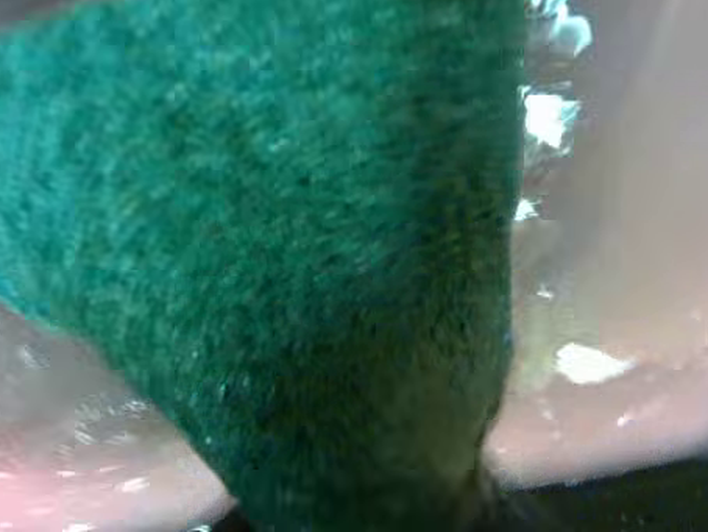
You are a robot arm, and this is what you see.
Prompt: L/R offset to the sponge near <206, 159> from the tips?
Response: Left by 0.019 meters

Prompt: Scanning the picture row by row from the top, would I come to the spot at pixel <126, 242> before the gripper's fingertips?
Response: Yes

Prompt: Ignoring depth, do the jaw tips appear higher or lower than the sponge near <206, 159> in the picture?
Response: Lower

